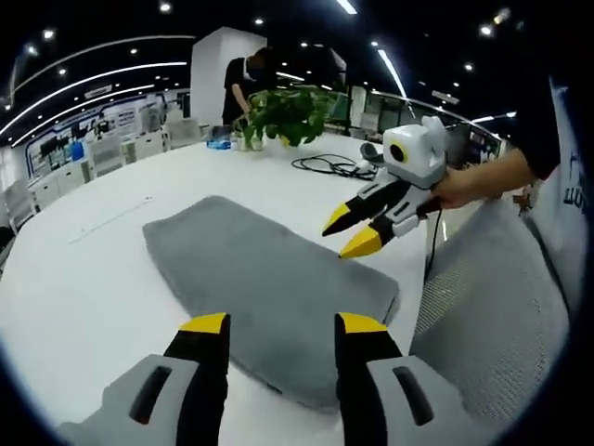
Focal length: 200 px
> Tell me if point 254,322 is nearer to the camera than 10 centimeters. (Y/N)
N.
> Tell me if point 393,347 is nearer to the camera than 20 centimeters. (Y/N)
Y.
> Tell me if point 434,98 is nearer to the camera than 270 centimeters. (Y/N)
N.
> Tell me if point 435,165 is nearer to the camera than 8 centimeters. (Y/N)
N.
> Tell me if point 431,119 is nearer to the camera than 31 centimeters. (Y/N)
Y.
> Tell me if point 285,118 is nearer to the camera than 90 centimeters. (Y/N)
Y.
